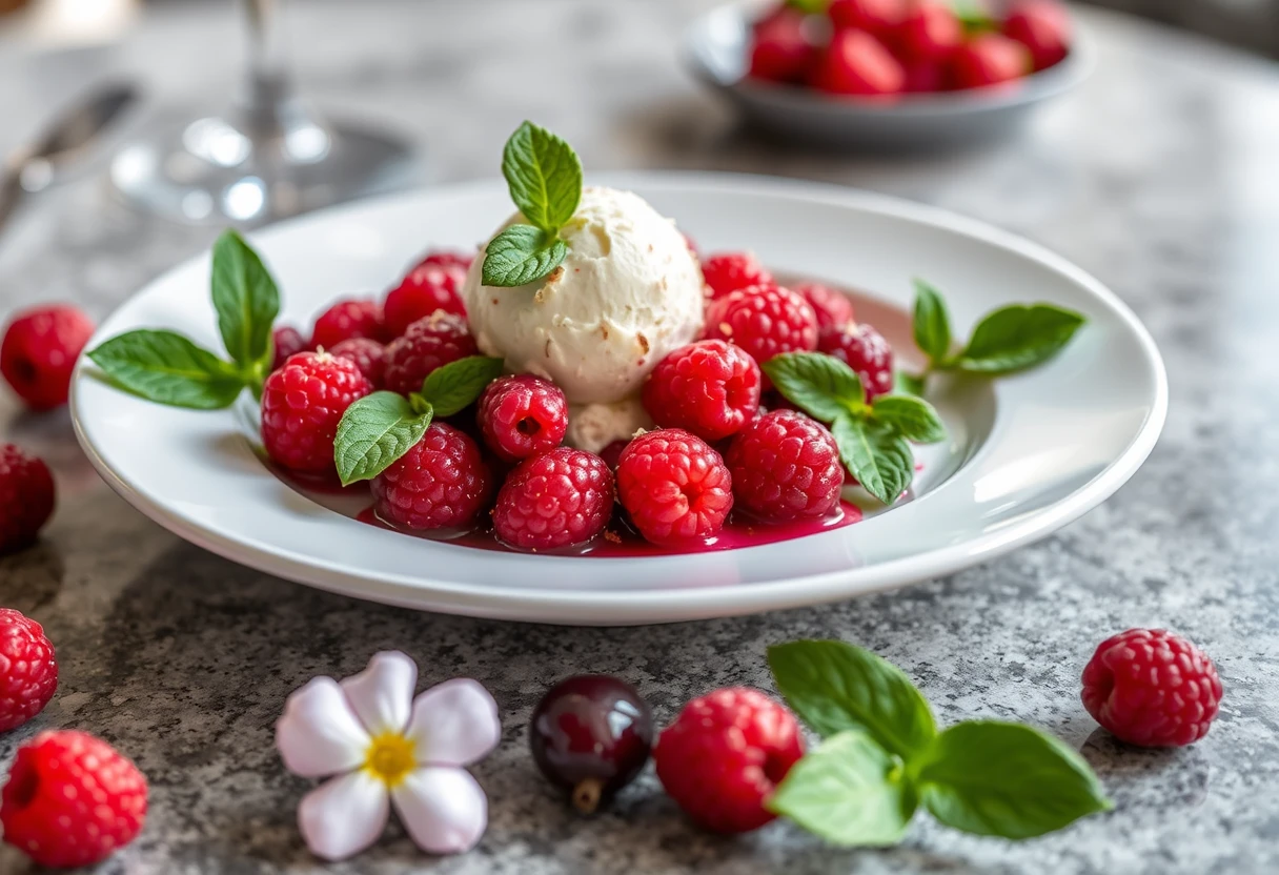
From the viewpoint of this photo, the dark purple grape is 14 in away.
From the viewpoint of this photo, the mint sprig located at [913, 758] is 14 in away.
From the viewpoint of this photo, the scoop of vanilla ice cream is 18 in away.
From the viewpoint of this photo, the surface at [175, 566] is 18 in away.
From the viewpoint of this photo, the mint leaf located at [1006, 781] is 14 in away.
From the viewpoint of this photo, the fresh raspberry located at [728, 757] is 14 in away.
